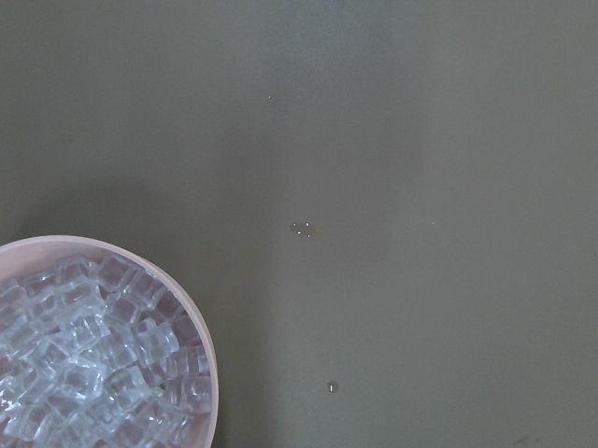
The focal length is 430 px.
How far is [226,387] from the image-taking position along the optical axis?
0.365m

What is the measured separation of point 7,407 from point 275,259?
0.219 metres

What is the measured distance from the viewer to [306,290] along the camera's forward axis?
36.7 cm

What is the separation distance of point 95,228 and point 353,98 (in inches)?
9.72

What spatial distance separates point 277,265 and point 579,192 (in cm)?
26.6

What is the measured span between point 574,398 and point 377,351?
0.171m

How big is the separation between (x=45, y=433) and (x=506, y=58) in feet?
1.524

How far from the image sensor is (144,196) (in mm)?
369

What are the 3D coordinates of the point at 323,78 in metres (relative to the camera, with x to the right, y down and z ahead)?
(0.020, -0.124, 0.372)

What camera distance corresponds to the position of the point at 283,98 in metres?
0.371

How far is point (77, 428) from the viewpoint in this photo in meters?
0.299

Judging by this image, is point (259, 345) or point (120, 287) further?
point (259, 345)

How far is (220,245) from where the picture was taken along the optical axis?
0.368m

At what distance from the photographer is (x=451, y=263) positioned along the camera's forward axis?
36.7 centimetres

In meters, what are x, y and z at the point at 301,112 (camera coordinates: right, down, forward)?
(0.001, -0.095, 0.371)

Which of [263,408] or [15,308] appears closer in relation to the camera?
[15,308]

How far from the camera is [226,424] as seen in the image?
0.364m

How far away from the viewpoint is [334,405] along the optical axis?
14.32 inches

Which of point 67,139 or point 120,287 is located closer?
point 120,287

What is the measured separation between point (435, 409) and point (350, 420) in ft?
0.237

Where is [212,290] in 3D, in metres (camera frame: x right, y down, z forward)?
(-0.074, 0.058, 0.367)
